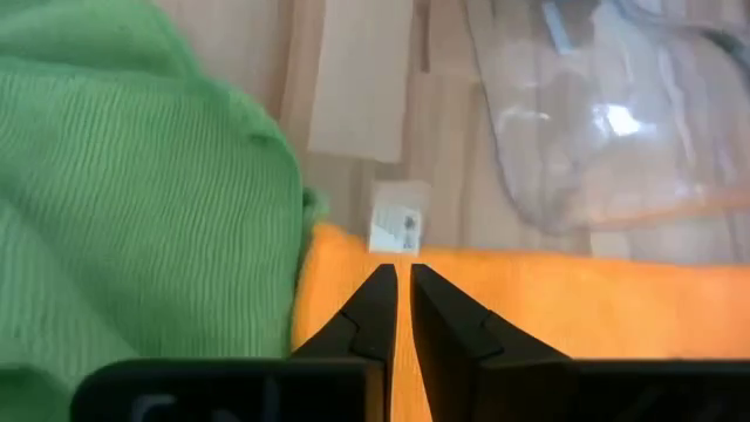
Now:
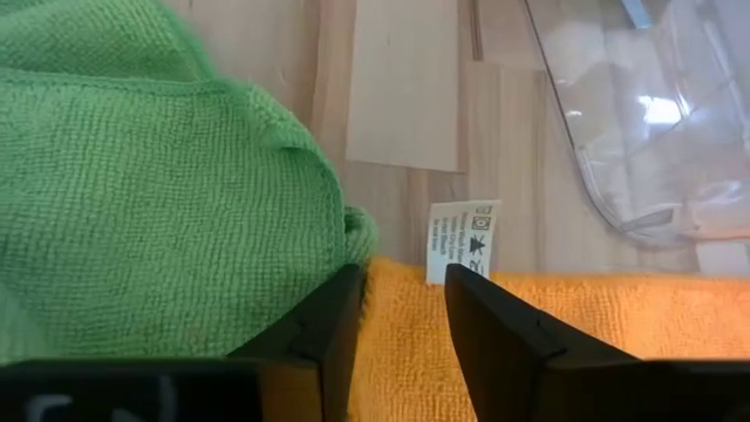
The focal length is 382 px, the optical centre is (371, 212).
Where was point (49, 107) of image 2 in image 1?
[56, 87]
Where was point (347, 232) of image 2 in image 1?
[304, 207]
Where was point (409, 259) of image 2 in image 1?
[355, 232]
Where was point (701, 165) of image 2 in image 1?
[601, 171]
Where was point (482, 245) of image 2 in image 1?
[414, 222]
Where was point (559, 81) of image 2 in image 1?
[492, 94]
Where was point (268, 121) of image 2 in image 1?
[244, 114]
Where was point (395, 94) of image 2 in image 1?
[353, 95]
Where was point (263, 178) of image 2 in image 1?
[235, 158]
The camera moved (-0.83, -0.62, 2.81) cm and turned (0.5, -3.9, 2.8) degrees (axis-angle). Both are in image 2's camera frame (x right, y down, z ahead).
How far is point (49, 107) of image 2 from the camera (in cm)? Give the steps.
Same point in image 1: (56, 87)
Lens distortion: small
Without the rotation = (56, 87) rotated by (-0.5, 3.9, -2.8) degrees = (93, 111)
Disparity in x = 93 − 49 = 44 px
Pixels from centre = 93 − 371 = -278 px
Depth = (focal length × move right − pixels from centre × move ahead) / disparity = (382 × (-0.83) − (-278) × 2.81) / 44 = (-317.06 − (-781.18)) / 44 = 464.12 / 44 = 10.5 cm
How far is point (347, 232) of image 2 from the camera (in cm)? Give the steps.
Same point in image 1: (304, 207)
Lens distortion: small
Without the rotation = (304, 207) rotated by (-0.5, 3.9, -2.8) degrees = (330, 213)
Disparity in y = 213 − 232 = -19 px
Pixels from centre = 213 − 212 = 1 px
Depth = (focal length × move down − pixels from centre × move ahead) / disparity = (382 × (-0.62) − 1 × 2.81) / (-19) = (-236.84 − 2.81) / (-19) = -239.65 / (-19) = 12.6 cm
